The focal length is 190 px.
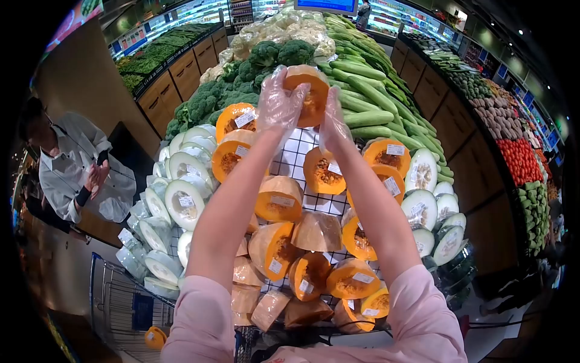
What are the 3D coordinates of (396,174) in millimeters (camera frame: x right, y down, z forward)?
(287, -34, 459)

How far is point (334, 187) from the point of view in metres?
0.531

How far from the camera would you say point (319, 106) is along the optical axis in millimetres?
425

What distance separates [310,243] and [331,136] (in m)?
0.255

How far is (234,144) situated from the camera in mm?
446

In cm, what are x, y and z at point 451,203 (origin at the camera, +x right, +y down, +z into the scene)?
(65.8, 7.1, 55.9)

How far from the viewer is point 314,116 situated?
1.466 ft

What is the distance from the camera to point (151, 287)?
0.449 meters

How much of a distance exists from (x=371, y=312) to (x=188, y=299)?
57.4 cm

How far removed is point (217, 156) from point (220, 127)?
12.0 cm

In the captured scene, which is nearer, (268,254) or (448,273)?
(268,254)

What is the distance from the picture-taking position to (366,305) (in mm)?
481

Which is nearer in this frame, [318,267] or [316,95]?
[316,95]

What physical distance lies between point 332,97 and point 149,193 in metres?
0.702

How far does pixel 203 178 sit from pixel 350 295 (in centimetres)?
58.5

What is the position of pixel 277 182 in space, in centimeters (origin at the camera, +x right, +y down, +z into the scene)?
(-4.1, -1.1, 47.4)

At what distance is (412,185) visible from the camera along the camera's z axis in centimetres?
52.7

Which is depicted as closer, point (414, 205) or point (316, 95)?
point (316, 95)

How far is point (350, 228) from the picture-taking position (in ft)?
1.628

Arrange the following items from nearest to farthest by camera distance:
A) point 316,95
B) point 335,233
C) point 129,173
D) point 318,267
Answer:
point 316,95 < point 335,233 < point 318,267 < point 129,173

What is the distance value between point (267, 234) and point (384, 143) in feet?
1.348

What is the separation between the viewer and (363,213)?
341 mm

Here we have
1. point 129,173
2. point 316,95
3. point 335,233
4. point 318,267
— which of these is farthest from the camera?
point 129,173
